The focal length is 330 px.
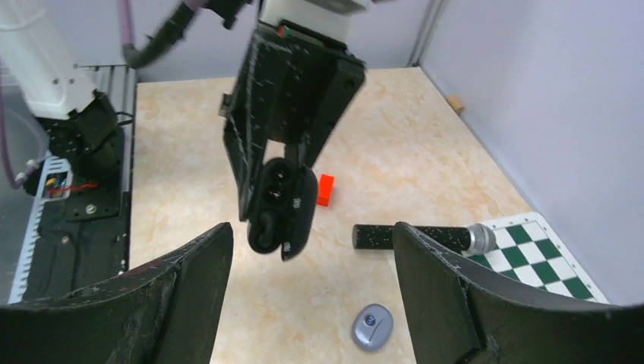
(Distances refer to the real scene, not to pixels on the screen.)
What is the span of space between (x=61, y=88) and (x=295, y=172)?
36.8cm

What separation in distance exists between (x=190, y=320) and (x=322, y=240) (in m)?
0.435

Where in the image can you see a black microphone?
(448,237)

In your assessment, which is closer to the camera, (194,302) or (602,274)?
(194,302)

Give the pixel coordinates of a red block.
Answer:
[325, 190]

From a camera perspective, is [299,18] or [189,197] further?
[189,197]

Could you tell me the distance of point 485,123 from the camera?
751mm

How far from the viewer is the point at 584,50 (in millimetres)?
533

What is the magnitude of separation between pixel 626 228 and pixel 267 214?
0.594 metres

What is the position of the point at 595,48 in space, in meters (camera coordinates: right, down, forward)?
(0.435, -0.218, 0.518)

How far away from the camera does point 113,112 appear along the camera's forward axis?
0.483 metres

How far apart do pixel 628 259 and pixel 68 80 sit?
2.773 feet

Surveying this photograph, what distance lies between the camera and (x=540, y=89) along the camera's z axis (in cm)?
61.4

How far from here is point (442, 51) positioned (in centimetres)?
85.4

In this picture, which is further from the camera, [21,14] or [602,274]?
[602,274]

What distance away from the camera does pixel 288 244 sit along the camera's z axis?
21.4 cm

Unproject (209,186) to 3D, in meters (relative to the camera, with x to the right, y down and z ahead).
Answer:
(-0.193, 0.004, 0.561)

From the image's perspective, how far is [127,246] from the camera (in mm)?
481

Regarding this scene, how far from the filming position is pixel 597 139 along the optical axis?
532 millimetres
